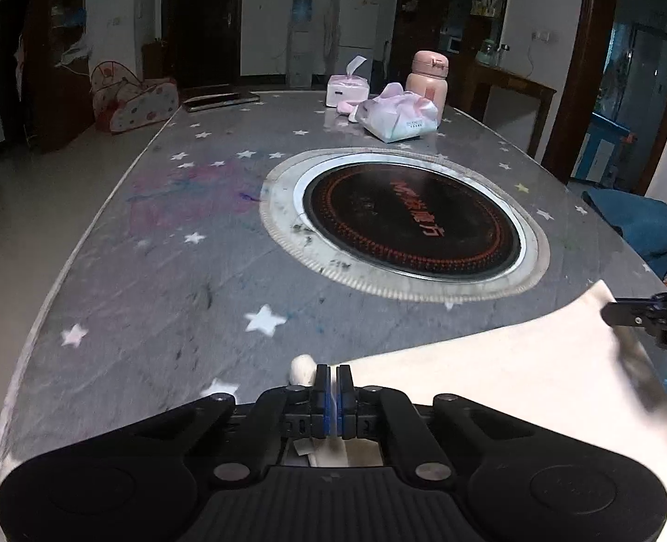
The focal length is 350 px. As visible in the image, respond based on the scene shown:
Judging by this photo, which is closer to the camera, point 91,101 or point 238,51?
point 91,101

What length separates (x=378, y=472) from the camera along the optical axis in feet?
0.199

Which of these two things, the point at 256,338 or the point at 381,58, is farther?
the point at 381,58

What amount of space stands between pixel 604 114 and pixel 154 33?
507.1cm

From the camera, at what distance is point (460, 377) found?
180 mm

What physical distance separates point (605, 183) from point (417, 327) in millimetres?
3572

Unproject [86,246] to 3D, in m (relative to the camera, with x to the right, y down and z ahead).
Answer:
(-0.235, -0.027, 0.267)

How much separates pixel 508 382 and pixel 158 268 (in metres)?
0.262

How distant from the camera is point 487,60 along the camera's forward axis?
6.920 feet

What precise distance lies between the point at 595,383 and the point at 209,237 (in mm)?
329

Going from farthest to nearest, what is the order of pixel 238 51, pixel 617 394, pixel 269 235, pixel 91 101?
pixel 238 51 → pixel 91 101 → pixel 269 235 → pixel 617 394

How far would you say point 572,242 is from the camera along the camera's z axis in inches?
13.45

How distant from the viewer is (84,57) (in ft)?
7.751

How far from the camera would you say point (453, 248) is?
30.6cm

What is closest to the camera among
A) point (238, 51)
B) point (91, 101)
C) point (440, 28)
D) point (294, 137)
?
point (294, 137)

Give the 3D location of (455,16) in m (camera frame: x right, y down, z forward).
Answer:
(1.318, -2.805, 2.834)

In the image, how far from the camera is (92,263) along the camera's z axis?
0.814 ft

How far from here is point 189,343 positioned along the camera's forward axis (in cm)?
19.8

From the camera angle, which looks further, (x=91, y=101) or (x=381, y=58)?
(x=381, y=58)

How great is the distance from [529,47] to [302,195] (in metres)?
2.696

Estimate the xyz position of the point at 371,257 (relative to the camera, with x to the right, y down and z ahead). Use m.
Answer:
(0.031, -0.011, 0.284)

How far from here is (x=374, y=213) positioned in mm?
341

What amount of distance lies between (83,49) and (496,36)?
398.0 centimetres
